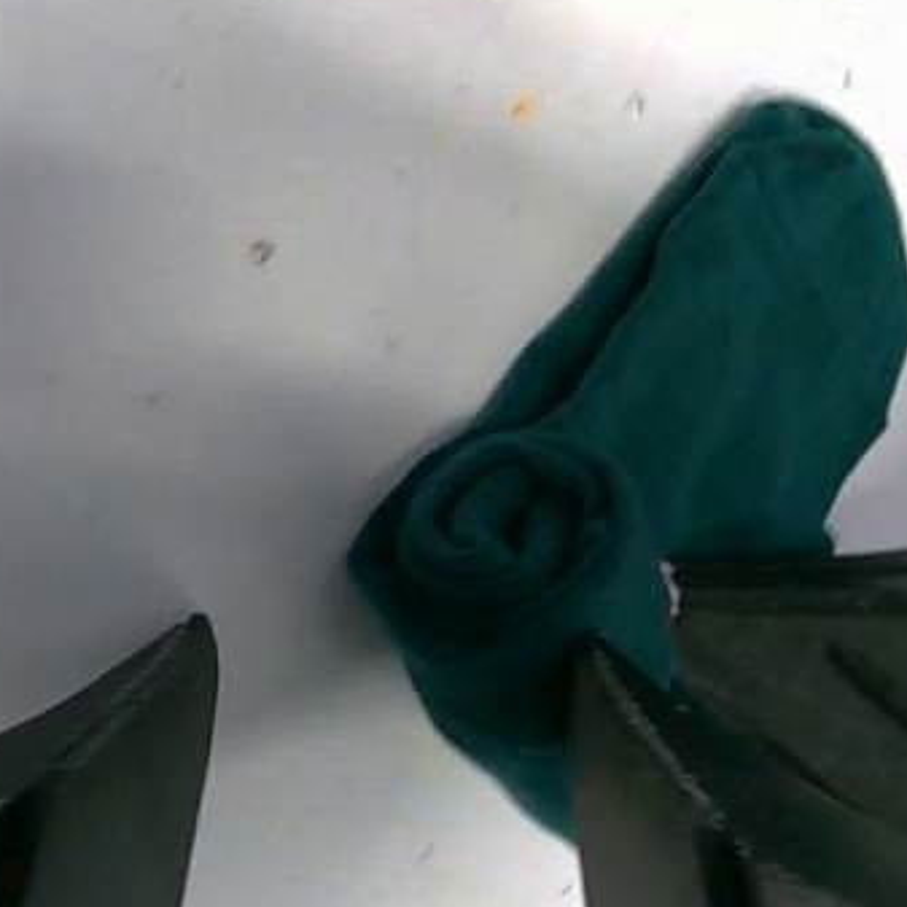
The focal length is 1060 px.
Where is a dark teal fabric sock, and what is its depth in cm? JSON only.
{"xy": [693, 413], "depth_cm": 17.8}
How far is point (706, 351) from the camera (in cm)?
17.5
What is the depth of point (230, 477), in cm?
14.4
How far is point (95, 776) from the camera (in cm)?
9.7
